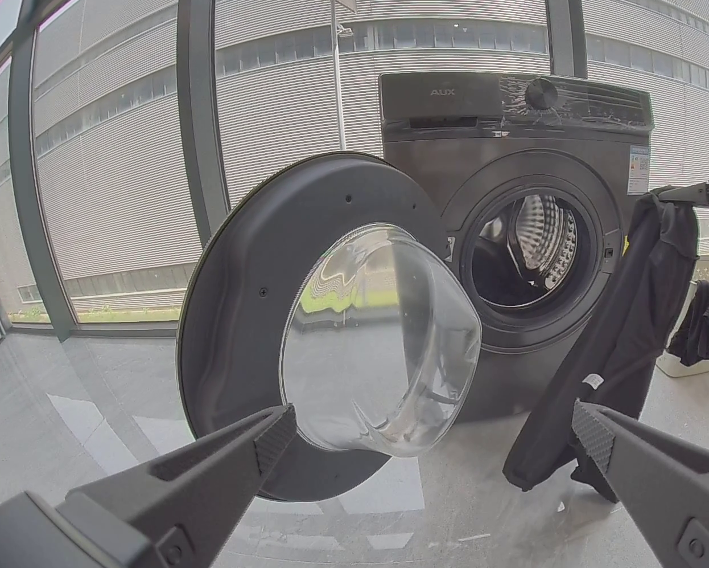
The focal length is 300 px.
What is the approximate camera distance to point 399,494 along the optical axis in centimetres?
59.8

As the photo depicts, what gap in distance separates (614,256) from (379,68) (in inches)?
40.45

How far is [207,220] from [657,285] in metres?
1.348

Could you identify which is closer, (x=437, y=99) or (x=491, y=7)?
(x=437, y=99)

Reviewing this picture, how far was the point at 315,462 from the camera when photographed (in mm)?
322

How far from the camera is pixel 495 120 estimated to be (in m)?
0.428

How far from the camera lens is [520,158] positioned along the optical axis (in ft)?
1.497

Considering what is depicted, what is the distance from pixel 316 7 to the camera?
3.014 feet

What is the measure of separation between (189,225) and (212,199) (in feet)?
0.644

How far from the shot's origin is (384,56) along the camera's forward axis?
3.081ft

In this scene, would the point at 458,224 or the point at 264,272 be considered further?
the point at 458,224

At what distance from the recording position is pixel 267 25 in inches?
37.99

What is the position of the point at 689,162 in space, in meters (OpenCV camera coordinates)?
(1.664, -0.610, 0.802)

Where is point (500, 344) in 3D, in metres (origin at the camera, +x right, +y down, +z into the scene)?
(0.328, 0.145, 0.621)

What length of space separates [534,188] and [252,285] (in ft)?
1.671

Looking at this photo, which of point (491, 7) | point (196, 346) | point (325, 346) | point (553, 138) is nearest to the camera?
point (196, 346)

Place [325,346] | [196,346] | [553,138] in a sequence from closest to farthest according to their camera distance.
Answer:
[196,346]
[325,346]
[553,138]

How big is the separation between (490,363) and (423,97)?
589 mm

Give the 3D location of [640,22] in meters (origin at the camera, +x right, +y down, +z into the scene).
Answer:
(1.207, -1.194, 0.604)

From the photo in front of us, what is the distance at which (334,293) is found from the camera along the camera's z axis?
30.0 cm

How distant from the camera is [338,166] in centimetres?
29.3

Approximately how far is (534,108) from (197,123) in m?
1.158

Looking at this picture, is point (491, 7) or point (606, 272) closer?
point (606, 272)
